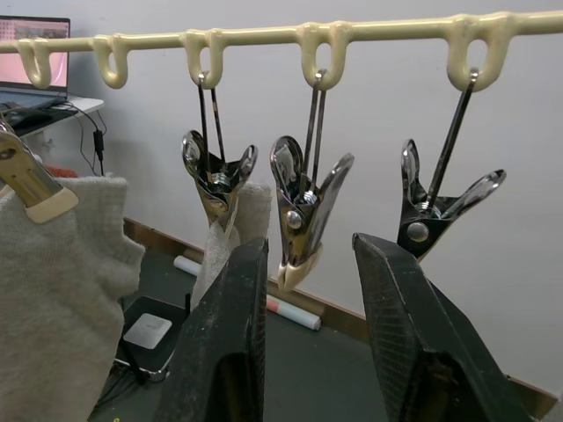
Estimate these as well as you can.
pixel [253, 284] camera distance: 2.9 inches.
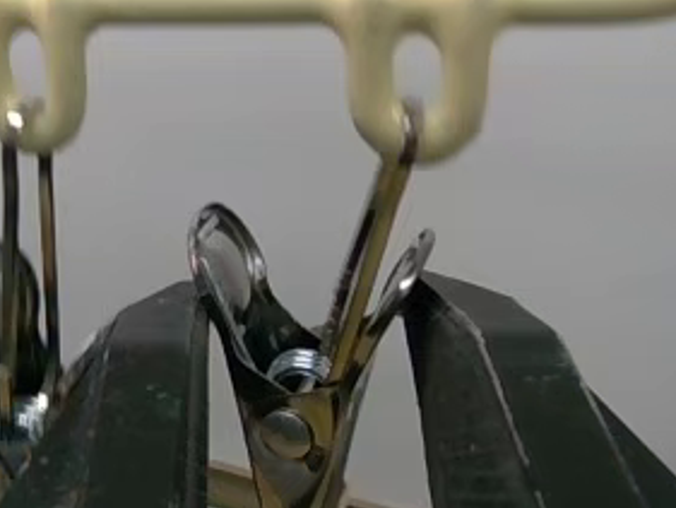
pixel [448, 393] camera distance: 3.5 inches.
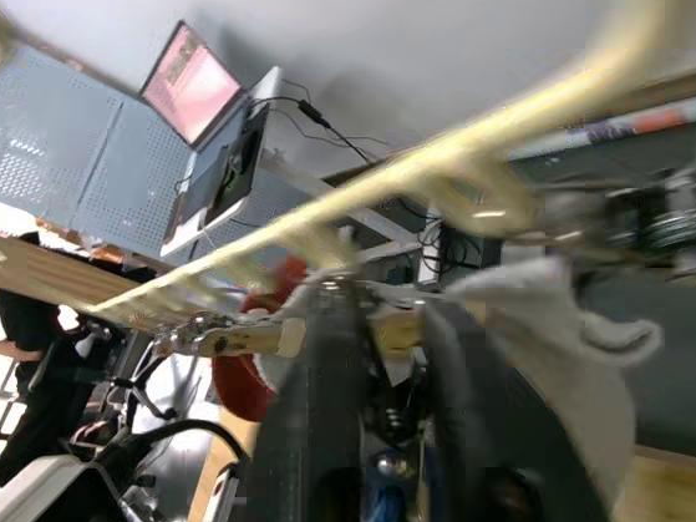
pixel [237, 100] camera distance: 51.0 inches.
